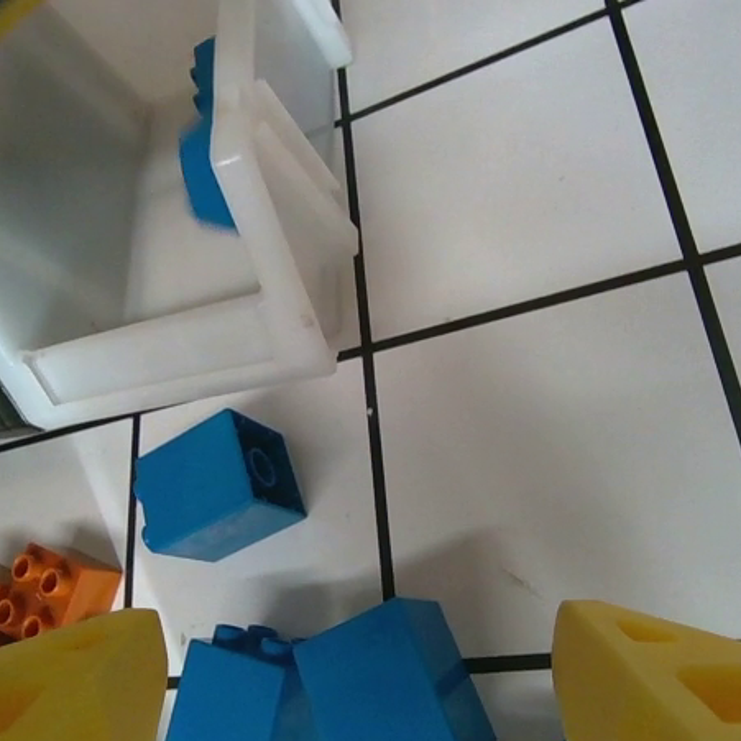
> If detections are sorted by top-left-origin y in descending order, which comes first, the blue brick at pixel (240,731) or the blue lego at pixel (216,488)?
the blue brick
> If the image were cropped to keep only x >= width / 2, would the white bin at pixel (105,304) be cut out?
yes
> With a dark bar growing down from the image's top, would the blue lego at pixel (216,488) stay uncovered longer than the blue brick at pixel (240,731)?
no
